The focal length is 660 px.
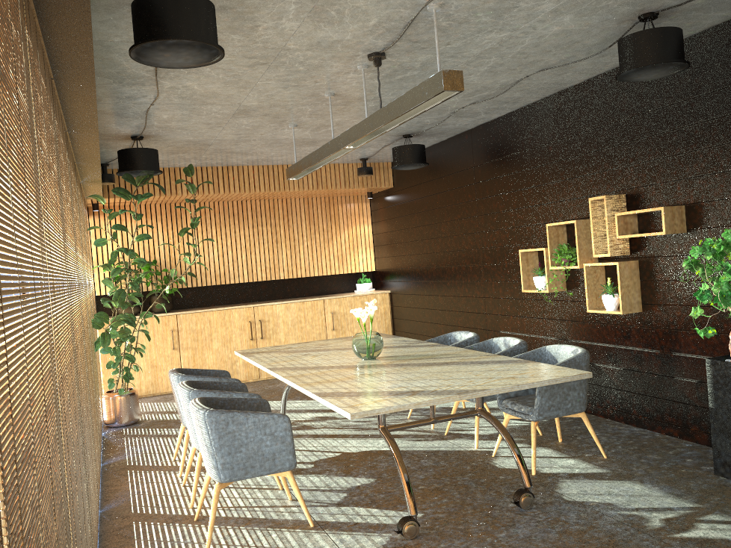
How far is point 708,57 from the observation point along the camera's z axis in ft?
17.6

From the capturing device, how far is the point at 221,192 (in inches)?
406

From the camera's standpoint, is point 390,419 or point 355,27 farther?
point 390,419

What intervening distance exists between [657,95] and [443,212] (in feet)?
13.8

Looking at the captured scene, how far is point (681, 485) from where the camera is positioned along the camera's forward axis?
16.0 feet

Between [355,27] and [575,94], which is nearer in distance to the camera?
[355,27]

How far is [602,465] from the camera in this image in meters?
5.45

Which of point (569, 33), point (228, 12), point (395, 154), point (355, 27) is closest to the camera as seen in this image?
point (228, 12)

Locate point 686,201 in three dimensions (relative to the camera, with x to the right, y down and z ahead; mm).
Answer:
(2766, -628, 5687)

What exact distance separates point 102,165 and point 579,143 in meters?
6.36

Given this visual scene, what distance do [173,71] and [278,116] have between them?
6.45 feet

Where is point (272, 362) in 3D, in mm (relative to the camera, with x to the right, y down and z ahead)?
(-905, 861, 6458)

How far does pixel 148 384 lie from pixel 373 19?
25.0 ft

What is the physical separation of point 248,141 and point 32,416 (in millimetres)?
7073

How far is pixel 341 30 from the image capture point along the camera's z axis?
4717 mm

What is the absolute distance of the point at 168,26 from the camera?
3.46 metres

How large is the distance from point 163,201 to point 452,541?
806cm

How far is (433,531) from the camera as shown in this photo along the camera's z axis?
4438mm

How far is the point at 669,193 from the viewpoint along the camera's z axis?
5851mm

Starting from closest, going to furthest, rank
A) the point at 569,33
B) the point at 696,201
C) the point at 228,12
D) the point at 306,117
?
the point at 228,12
the point at 569,33
the point at 696,201
the point at 306,117

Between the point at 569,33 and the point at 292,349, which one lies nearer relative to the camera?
the point at 569,33

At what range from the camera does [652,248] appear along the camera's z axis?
20.0ft

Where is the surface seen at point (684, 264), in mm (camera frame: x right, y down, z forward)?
(2409, -71, 4992)
